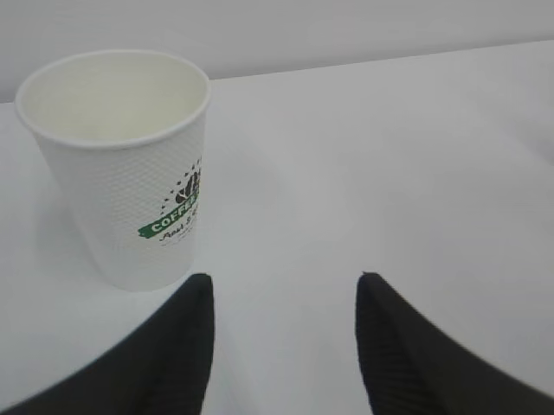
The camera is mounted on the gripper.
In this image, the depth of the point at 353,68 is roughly 505 mm.
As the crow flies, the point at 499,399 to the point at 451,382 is 7 mm.
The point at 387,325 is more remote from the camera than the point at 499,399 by 25 mm.
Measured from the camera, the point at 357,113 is 424 mm away.
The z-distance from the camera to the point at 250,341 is 229 mm.
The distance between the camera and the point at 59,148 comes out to 168 mm.
